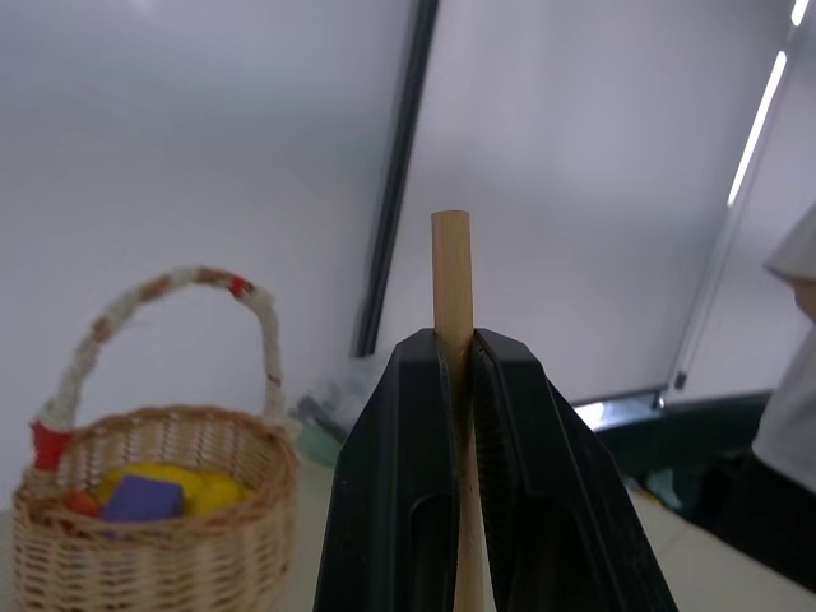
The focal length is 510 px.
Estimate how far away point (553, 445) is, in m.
0.06
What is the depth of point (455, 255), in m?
0.10
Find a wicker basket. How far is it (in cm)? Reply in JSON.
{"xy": [222, 561], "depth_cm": 33.7}
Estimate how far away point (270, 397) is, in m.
0.46
